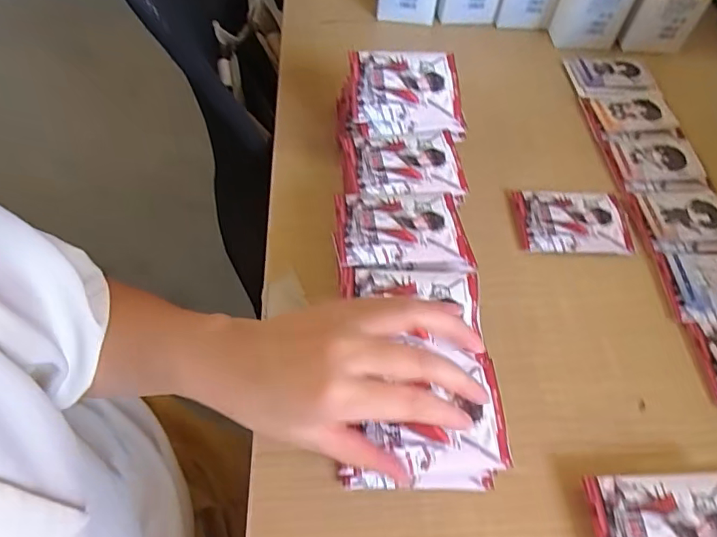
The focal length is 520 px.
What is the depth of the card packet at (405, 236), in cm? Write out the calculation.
Opposite edges: (334, 235), (465, 235)
Actual size ≈ 10.7 cm
Apparent size = 465 - 334 = 131 px
Depth = focal length · actual size / apparent size = 520 · 10.7 / 131 = 42.5 cm
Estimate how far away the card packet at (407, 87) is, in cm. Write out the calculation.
Opposite edges: (351, 91), (459, 91)
Actual size ≈ 10.2 cm
Apparent size = 459 - 351 = 108 px
Depth = focal length · actual size / apparent size = 520 · 10.2 / 108 = 49.1 cm
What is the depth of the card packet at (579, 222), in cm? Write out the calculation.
Opposite edges: (513, 221), (627, 223)
Actual size ≈ 10.8 cm
Apparent size = √((627 - 513)² + (223 - 221)²) = 114 px
Depth = focal length · actual size / apparent size = 520 · 10.8 / 114 = 49.3 cm
